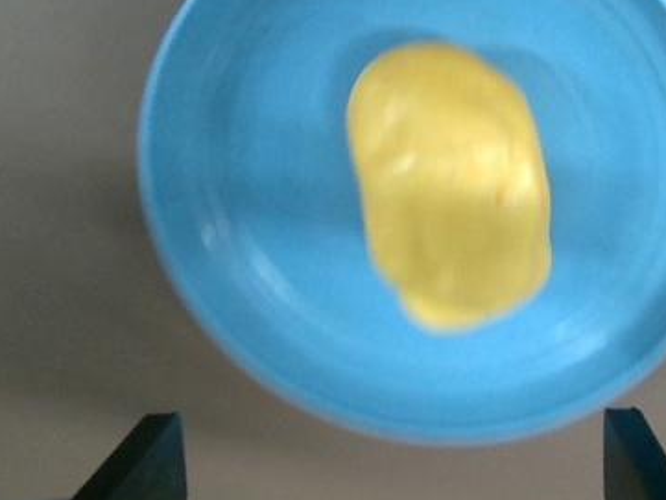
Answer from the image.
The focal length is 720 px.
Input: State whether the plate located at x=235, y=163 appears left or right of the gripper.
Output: left
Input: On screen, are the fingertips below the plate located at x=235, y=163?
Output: yes
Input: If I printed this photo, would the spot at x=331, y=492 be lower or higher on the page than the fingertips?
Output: lower
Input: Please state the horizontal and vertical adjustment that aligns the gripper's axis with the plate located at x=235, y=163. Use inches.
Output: 2.5 left, then 1.9 up
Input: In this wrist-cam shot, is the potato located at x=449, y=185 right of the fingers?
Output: yes
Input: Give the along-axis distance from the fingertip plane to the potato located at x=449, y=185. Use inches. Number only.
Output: 1.8
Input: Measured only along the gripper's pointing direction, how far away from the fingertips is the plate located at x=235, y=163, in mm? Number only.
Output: 100
